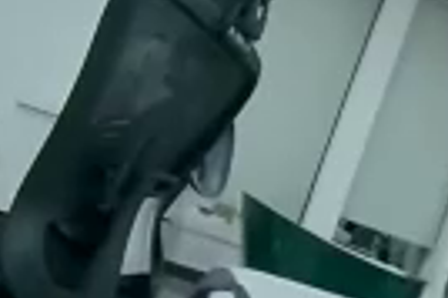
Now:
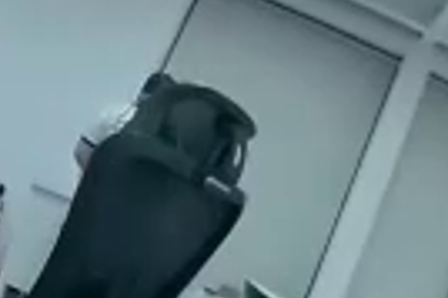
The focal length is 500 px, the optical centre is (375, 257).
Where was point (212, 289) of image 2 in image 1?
[207, 206]
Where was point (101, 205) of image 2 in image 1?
[119, 54]
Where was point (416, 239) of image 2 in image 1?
[412, 153]
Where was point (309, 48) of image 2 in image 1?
out of view
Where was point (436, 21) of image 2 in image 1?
out of view
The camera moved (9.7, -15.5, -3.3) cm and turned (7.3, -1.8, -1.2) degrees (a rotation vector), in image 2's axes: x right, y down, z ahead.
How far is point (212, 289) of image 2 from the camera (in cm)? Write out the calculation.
In image 1: (207, 206)
Lens distortion: too large to triangulate
Estimated depth: about 333.4 cm
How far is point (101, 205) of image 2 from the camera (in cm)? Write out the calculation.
In image 1: (119, 54)
Lens distortion: too large to triangulate
Estimated depth: about 78.7 cm
